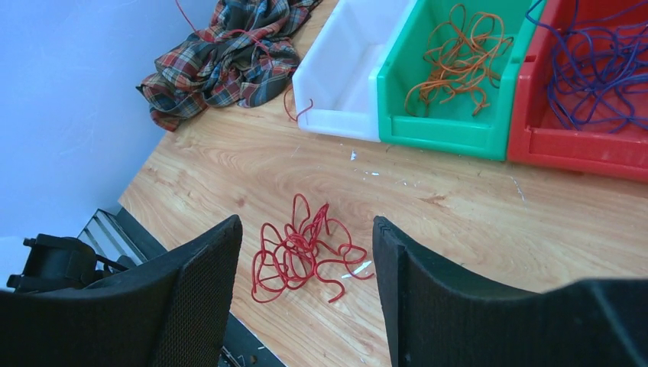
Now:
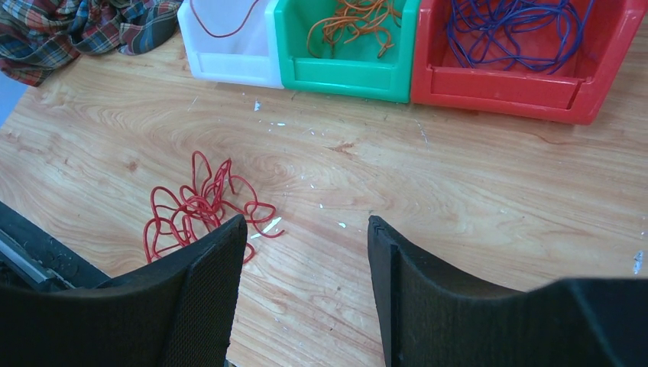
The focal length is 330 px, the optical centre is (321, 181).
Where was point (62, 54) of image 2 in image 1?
[195, 107]
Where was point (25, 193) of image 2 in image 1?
[156, 218]
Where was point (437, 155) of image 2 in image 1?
[535, 214]
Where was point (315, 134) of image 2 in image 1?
[407, 185]
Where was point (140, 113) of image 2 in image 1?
[250, 157]
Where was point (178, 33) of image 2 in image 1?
[287, 90]
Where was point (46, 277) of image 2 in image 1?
hidden
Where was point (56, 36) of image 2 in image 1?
[193, 93]
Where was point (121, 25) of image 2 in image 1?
[242, 84]
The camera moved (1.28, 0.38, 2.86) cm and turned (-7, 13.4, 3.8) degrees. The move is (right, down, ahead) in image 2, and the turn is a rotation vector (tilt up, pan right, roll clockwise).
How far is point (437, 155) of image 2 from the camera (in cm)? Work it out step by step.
In image 1: (535, 214)
Lens distortion: small
Without the rotation = (535, 214) rotated by (7, -13.4, -3.8) degrees = (438, 162)
Shift in y = 162 - 155 = 7 px, too small to triangulate
Depth by eye ~ 26.6 cm
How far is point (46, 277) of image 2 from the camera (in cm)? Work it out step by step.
In image 1: hidden, so can't triangulate
Depth by eye ~ 37.9 cm
